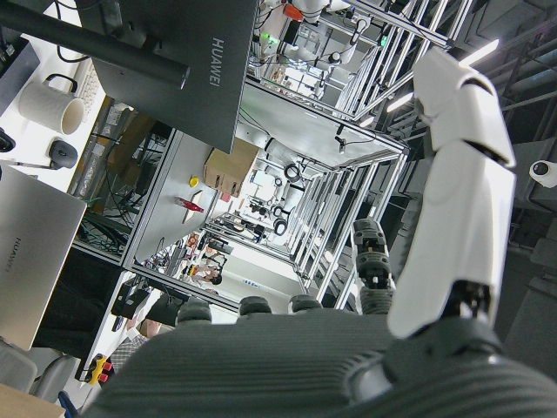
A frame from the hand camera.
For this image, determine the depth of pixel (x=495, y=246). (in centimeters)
8.7 centimeters.
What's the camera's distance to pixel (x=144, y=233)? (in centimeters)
Maybe 213.7 centimeters.
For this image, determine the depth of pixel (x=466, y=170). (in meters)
Maybe 0.094 meters.
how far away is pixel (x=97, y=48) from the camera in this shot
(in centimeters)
Looks like 62.9 centimeters.
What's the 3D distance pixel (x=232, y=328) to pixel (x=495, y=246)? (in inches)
It's about 2.6 inches.
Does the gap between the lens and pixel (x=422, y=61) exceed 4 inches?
yes
